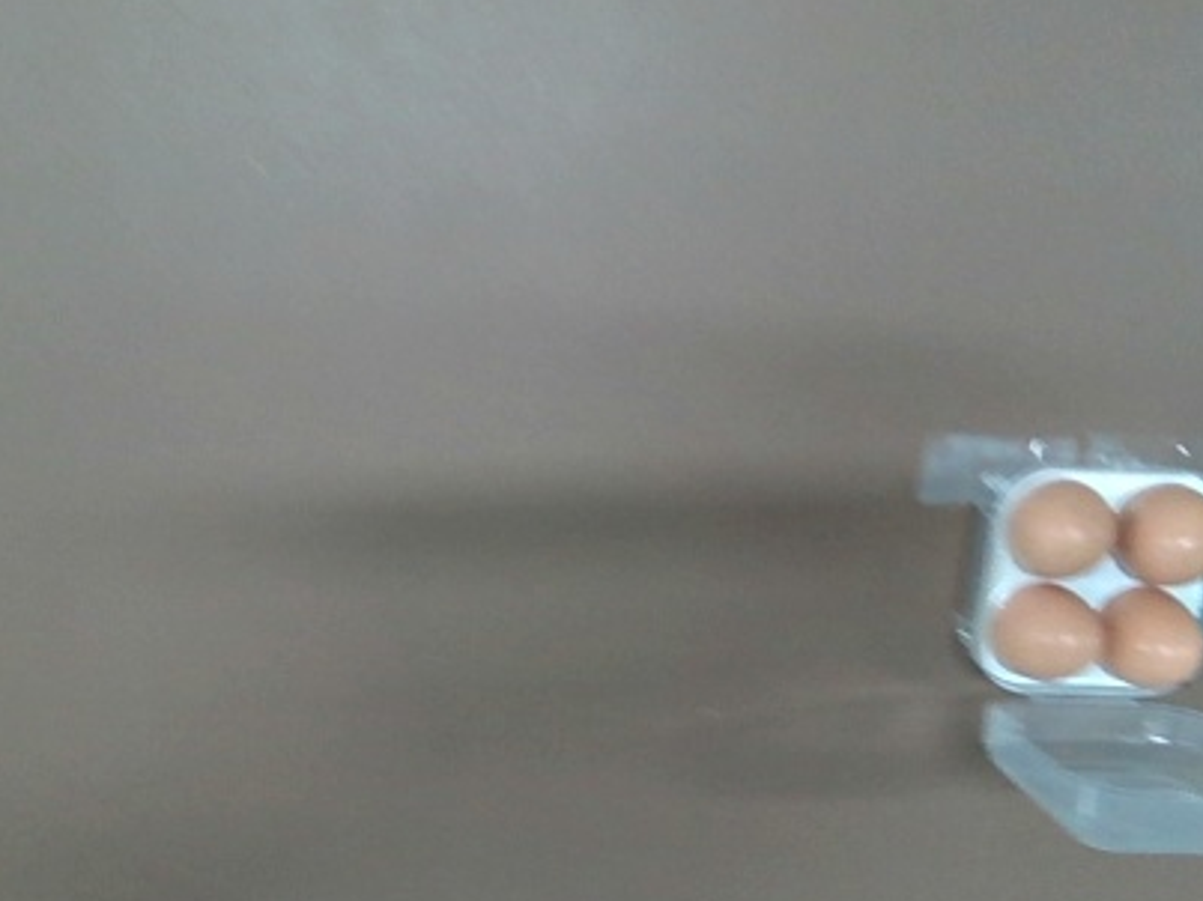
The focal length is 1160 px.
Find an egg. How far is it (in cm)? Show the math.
Location: (1058, 523)
Endpoints: (1010, 529), (1114, 529)
Span in pixels = 1114 - 1010 = 104 px
True span ≈ 4.2 cm
Distance from the camera = focal length * true span / span in pixels = 1160 * 4.2 / 104 = 46.8 cm
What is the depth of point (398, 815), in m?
0.548
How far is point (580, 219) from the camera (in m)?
0.476
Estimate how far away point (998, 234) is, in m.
0.482
